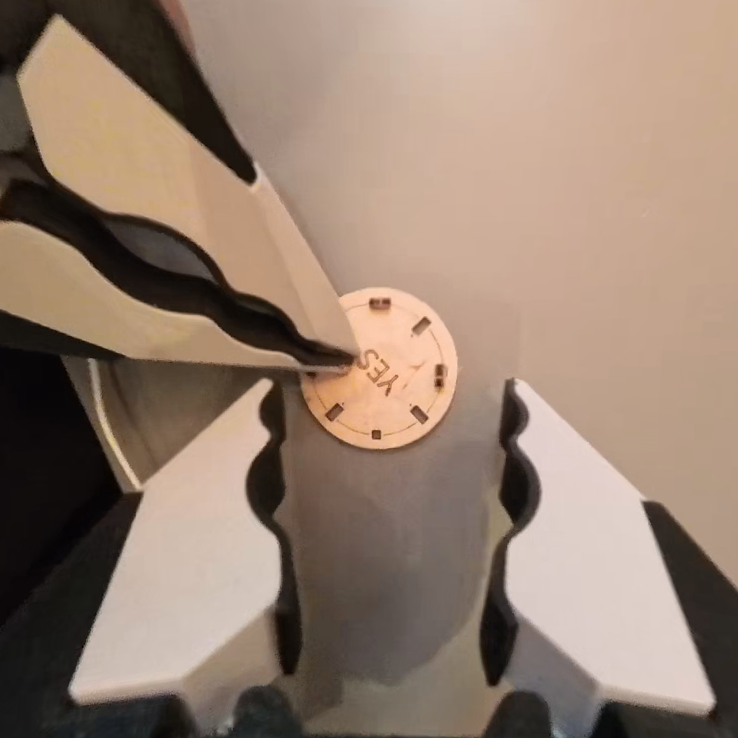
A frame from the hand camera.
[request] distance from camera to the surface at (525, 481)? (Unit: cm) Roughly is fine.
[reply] 10 centimetres
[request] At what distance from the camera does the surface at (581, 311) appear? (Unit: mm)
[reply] 163 millimetres
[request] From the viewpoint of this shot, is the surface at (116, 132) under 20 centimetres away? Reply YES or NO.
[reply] YES
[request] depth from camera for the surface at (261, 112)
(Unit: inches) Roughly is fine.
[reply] 7 inches
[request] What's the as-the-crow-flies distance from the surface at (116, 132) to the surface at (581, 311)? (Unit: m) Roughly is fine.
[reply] 0.13 metres
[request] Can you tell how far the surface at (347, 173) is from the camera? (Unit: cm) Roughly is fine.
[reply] 17 centimetres
